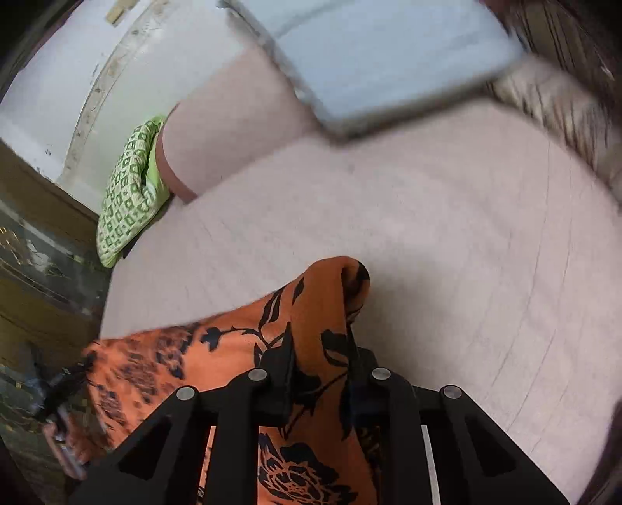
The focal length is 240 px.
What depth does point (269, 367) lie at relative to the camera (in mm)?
80

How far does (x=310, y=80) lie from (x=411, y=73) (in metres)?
0.12

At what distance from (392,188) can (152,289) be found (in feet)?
1.67

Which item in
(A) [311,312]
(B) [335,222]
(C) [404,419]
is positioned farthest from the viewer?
(B) [335,222]

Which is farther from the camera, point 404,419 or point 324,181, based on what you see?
point 324,181

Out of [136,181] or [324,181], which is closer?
[324,181]

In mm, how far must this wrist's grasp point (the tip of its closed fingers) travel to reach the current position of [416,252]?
129

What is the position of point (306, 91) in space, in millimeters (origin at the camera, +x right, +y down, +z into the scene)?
(-9, -201, 234)

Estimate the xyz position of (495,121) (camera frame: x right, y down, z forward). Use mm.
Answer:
(241, -182, 204)

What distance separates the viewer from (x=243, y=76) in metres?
0.30

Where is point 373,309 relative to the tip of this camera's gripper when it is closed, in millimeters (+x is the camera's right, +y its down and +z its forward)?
(52, 10, 77)

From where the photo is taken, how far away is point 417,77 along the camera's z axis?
0.622 feet

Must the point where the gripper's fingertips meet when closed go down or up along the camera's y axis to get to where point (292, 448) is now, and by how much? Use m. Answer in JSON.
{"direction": "down", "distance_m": 0.035}

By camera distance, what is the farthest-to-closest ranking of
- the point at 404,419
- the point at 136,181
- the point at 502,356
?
the point at 136,181 → the point at 502,356 → the point at 404,419

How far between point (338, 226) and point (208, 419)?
0.23 metres

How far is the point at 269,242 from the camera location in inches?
12.15

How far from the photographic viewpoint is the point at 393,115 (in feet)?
0.78

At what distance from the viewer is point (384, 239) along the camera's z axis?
0.753 ft

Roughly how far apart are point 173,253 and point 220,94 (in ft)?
1.10

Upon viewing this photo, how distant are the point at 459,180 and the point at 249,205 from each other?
1.008 feet

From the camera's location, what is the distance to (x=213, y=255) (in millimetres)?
360

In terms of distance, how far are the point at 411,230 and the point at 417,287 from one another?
0.06 m

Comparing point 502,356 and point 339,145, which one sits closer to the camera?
point 502,356

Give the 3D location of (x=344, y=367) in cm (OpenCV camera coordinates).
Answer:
(1.1, 4.0, 8.0)

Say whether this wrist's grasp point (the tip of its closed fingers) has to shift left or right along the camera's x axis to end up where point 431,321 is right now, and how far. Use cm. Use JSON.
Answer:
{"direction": "right", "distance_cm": 9.6}

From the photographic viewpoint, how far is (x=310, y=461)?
64mm

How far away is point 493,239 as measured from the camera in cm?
16.8
